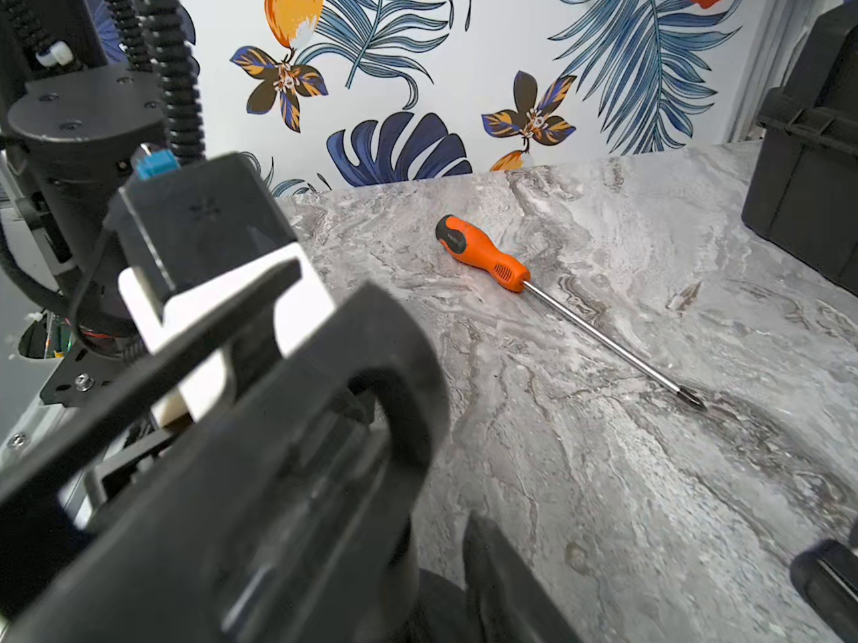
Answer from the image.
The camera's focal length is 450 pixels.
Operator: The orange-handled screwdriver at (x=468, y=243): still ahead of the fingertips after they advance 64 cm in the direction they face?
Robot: No
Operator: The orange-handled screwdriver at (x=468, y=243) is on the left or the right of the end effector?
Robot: Right
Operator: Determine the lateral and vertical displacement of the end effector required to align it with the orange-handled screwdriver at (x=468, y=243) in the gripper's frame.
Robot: Right by 9.3 cm and down by 6.3 cm
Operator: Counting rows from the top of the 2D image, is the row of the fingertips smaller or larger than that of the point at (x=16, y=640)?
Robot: Smaller
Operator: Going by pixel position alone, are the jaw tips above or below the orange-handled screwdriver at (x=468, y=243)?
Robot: Below
